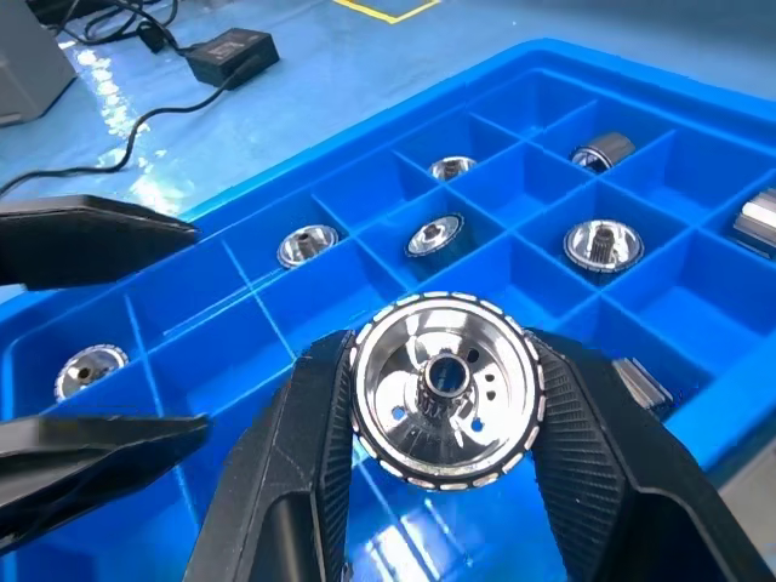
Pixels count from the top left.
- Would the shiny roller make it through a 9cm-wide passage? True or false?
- true
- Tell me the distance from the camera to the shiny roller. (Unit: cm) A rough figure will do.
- 9cm
